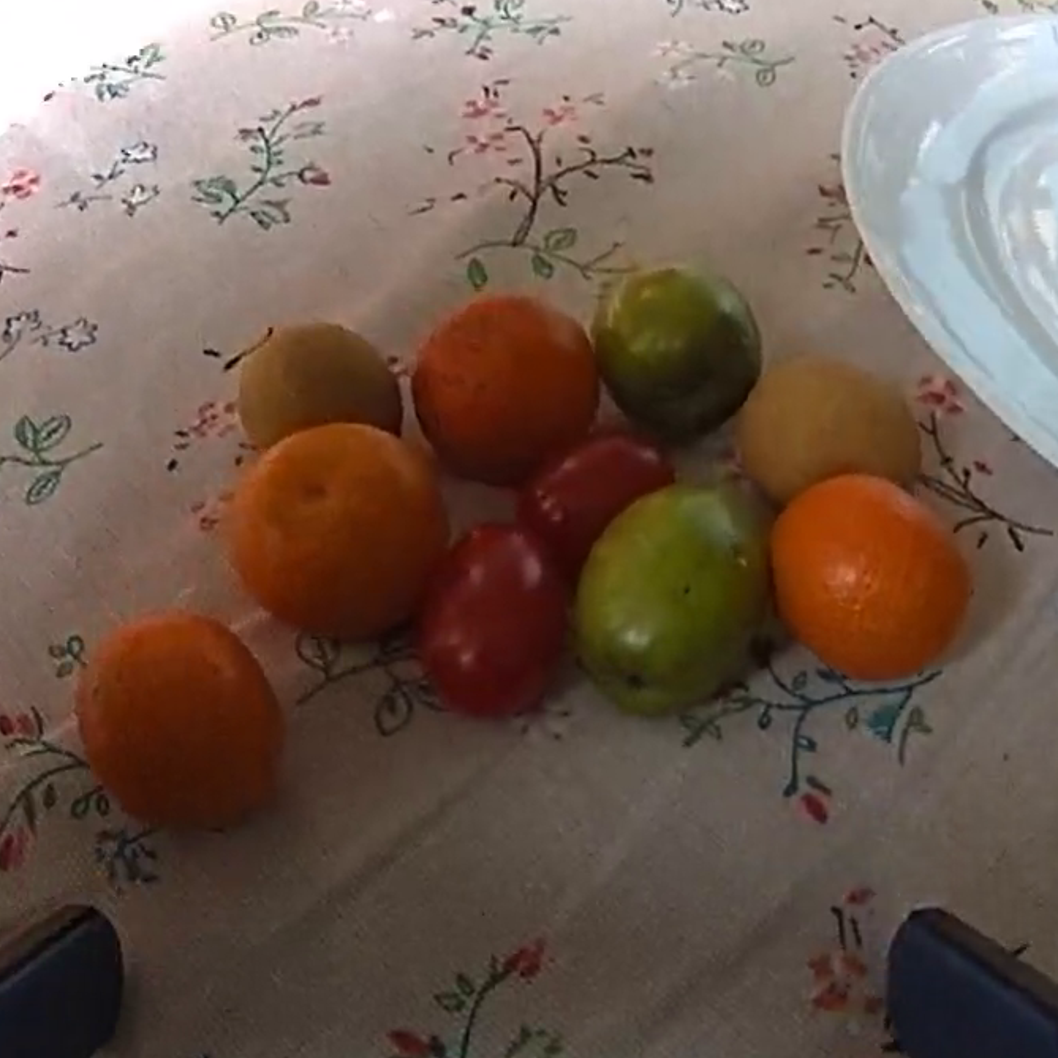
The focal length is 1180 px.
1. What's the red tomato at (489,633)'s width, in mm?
About 21 millimeters, judging by the image.
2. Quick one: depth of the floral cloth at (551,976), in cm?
Close to 15.2 centimeters.
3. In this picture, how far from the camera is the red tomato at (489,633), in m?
Maybe 0.165 meters.
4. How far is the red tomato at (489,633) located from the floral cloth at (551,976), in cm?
About 4.8 centimeters.
